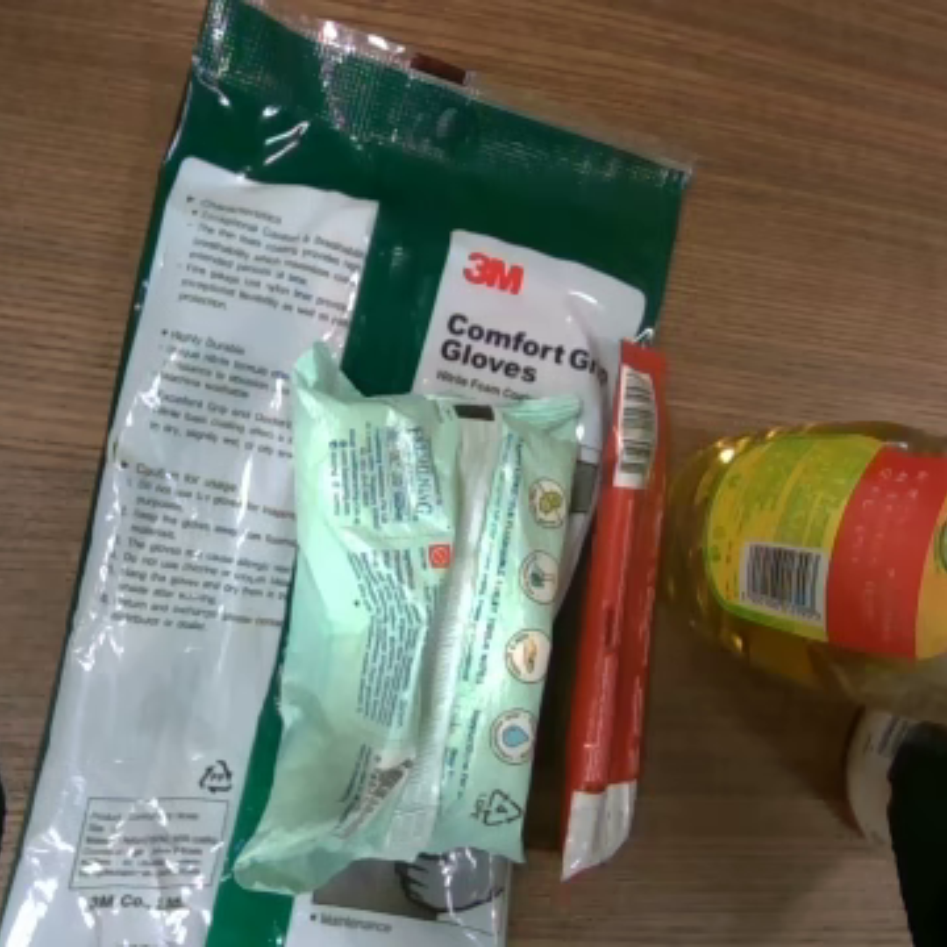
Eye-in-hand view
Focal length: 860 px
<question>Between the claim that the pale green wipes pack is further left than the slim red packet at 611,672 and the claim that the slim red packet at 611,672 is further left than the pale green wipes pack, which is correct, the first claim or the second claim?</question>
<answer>The first claim</answer>
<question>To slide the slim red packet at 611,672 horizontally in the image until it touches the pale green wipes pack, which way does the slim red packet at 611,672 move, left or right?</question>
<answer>Left</answer>
